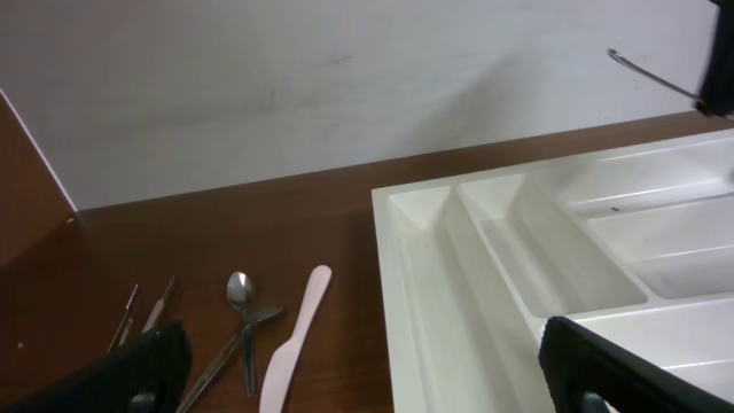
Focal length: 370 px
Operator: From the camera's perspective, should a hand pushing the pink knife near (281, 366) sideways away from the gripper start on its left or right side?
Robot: right
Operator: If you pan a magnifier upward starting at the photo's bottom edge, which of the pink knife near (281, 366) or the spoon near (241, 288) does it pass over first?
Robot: the pink knife
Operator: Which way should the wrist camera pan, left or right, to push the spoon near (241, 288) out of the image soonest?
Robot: right
